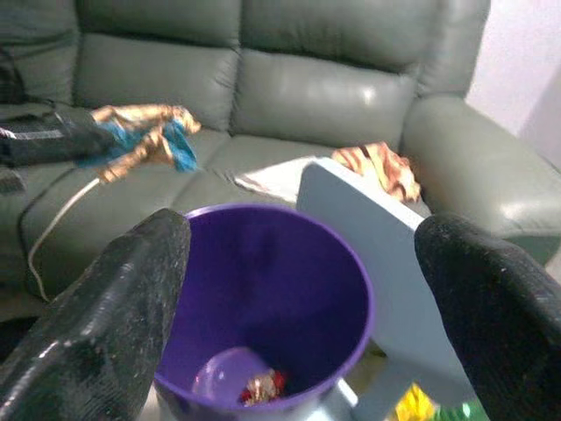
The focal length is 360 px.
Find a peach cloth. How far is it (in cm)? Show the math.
Location: (372, 161)
Edge pixels: (353, 147), (420, 189)
Apparent size = √((420 − 353)² + (189 − 147)²) = 79 px
Actual size ≈ 20.7 cm
Depth = focal length × actual size / apparent size = 360 × 20.7 / 79 = 94.3 cm
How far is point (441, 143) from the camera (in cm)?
88.2
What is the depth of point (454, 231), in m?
0.084
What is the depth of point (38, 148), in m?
0.245
